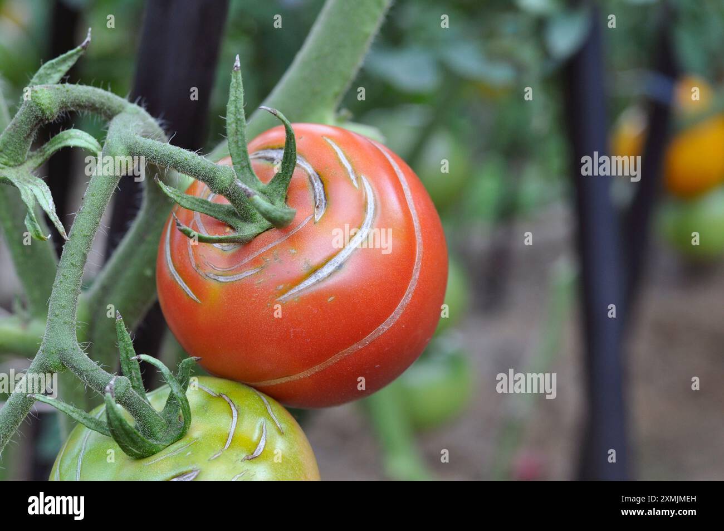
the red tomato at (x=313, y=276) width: 3.0 in.
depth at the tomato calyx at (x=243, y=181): 11.0 in.
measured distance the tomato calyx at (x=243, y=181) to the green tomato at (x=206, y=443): 2.6 in.
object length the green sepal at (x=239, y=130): 1.2 in.
